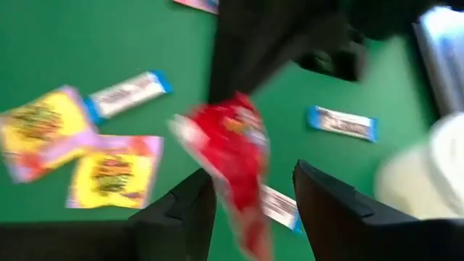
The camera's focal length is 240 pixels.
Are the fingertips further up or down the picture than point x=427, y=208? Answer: up
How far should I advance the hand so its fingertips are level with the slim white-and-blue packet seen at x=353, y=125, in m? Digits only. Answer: 0.197
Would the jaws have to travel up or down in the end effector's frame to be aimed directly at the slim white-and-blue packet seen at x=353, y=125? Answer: down
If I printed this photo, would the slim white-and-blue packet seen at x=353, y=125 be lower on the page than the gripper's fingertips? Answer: no
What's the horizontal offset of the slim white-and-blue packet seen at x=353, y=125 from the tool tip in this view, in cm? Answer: right: 14.4
